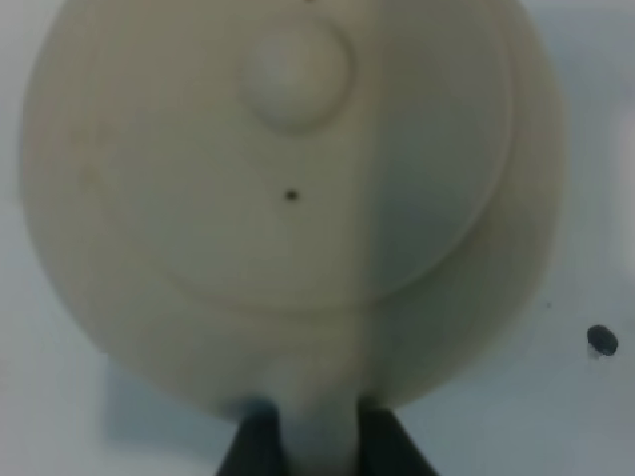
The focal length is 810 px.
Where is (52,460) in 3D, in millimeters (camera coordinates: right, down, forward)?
(-65, 55, 198)

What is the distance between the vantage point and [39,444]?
198mm

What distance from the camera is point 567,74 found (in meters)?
0.240

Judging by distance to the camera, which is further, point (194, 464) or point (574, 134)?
point (574, 134)

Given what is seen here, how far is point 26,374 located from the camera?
0.201 metres

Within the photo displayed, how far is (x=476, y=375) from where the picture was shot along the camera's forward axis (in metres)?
0.215

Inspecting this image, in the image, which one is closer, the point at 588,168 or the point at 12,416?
the point at 12,416

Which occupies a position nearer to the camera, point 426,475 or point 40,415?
point 426,475

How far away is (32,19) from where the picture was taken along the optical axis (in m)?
0.223

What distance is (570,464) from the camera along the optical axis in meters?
0.213

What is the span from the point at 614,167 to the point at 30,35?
16.6cm

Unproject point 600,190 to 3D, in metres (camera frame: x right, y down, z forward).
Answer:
(0.079, -0.013, 0.232)

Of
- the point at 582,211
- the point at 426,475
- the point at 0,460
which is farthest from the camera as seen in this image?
the point at 582,211

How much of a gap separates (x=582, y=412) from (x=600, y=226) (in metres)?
0.052

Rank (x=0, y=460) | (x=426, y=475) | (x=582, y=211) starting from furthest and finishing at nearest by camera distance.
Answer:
1. (x=582, y=211)
2. (x=0, y=460)
3. (x=426, y=475)

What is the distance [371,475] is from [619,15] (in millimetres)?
195

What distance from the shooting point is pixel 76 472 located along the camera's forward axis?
7.78 inches

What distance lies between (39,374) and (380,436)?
124 millimetres

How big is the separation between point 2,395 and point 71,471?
2.6cm

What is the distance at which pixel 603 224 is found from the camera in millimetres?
230

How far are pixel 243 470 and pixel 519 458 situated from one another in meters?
0.133

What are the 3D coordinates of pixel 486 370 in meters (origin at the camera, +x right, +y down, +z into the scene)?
(0.044, 0.035, 0.216)

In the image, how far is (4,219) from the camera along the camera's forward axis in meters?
0.210
